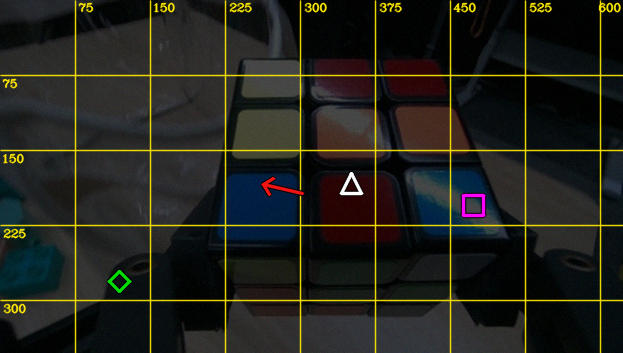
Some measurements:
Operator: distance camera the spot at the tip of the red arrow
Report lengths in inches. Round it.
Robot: 3 in.
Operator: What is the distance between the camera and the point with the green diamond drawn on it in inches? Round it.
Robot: 2 in.
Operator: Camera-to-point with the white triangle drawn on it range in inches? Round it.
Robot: 3 in.
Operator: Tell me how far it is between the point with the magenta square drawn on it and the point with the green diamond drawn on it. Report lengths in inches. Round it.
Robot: 3 in.
